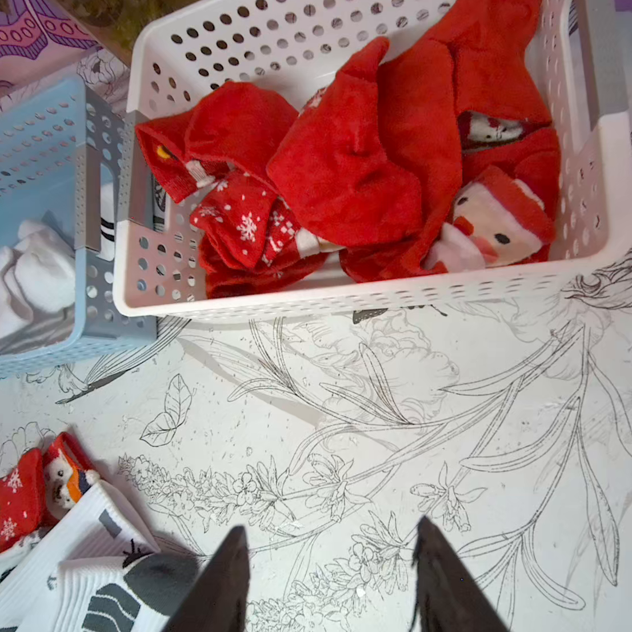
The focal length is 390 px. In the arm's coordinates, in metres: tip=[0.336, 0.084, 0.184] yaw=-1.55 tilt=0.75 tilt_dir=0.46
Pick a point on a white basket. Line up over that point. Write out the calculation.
White basket: pixel (278, 42)
Where the gripper would land: (431, 463)
Gap right in the image ≈ -0.094 m
Gap up in the image ≈ 0.291 m
Image right, in the arm's axes = (cos(yaw), sin(yaw)) = (cos(-1.55), sin(-1.55)) = (0.021, -1.000)
Image up, in the arm's axes = (-sin(yaw), cos(yaw)) = (1.000, 0.021)
Move = gap right × image right + gap up × image up = -0.094 × (0.021, -1.000) + 0.291 × (1.000, 0.021) = (0.289, 0.100) m
Goal = tip + move = (0.336, 0.084) + (0.289, 0.100) = (0.625, 0.184) m
Length of the move = √(0.289² + 0.100²) = 0.306 m
Lined up to begin with (within 0.02 m)? 0.306 ≥ 0.02, so no
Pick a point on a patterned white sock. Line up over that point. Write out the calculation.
Patterned white sock: pixel (103, 527)
Where the gripper would land: (431, 463)
Gap right in the image ≈ -0.268 m
Gap up in the image ≈ -0.058 m
Image right, in the arm's axes = (cos(yaw), sin(yaw)) = (cos(-1.55), sin(-1.55)) = (0.021, -1.000)
Image up, in the arm's axes = (-sin(yaw), cos(yaw)) = (1.000, 0.021)
Move = gap right × image right + gap up × image up = -0.268 × (0.021, -1.000) + (-0.058) × (1.000, 0.021) = (-0.064, 0.267) m
Goal = tip + move = (0.336, 0.084) + (-0.064, 0.267) = (0.272, 0.351) m
Length of the move = √((-0.064)² + 0.267²) = 0.275 m
Lined up to begin with (within 0.02 m)? 0.275 ≥ 0.02, so no
